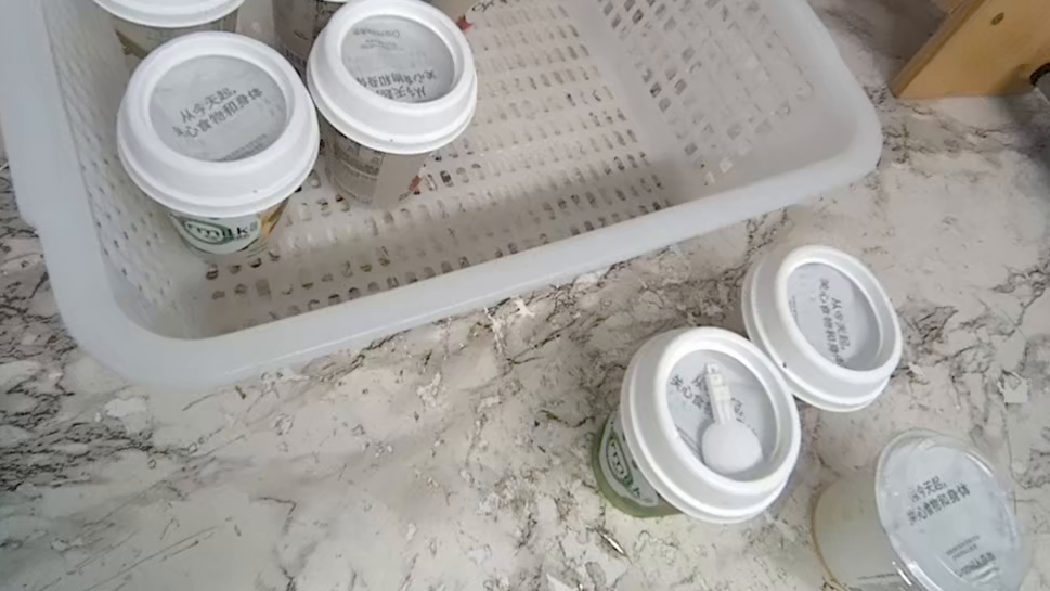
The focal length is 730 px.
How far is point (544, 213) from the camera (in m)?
0.389
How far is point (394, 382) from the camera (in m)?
0.327
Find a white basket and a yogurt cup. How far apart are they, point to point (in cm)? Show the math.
White basket: at (674, 108), depth ≈ 40.7 cm
Yogurt cup: at (219, 123), depth ≈ 26.2 cm
Offset across the image ≈ 20.3 cm
Depth offset = 40.7 - 26.2 = 14.5 cm
Distance = √(offset across the image² + depth offset²) = √(20.3² + 14.5²) = 24.9 cm
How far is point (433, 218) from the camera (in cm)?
36.6
